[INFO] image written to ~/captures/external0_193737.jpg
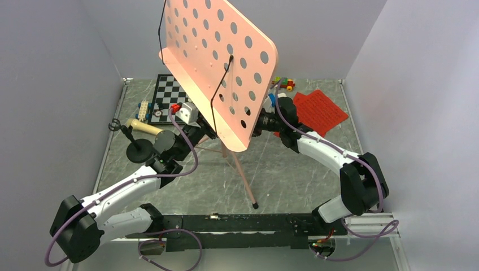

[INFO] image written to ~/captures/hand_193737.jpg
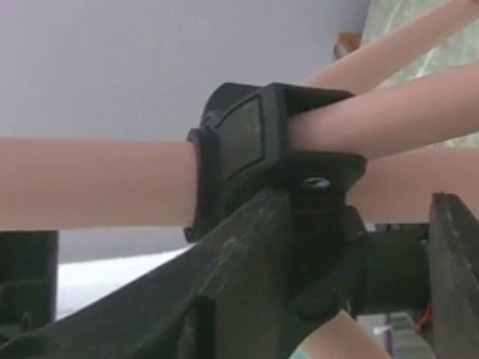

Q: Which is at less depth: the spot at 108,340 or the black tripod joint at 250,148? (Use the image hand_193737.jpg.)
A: spot at 108,340
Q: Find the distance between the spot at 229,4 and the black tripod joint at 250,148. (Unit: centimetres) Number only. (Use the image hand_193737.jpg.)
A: 59.4
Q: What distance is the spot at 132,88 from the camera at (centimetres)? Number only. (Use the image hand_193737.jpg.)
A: 77.2
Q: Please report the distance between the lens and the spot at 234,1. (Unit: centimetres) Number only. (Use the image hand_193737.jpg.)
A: 73.3
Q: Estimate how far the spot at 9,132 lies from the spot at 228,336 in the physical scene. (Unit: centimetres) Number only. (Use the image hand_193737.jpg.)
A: 72.5
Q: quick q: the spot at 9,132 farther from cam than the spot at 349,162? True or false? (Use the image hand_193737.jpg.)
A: true
